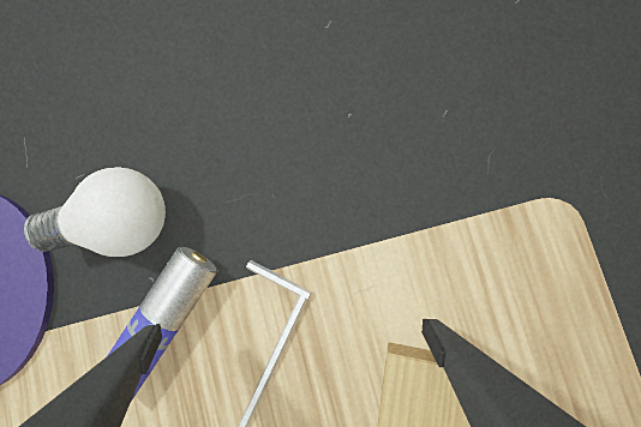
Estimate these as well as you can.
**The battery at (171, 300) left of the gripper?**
Yep.

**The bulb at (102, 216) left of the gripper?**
Yep.

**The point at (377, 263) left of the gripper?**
Nope.

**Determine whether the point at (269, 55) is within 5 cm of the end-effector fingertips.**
Nope.

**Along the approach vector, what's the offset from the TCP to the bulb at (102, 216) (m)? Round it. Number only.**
0.02

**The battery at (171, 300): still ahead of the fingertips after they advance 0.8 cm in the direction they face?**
Yep.

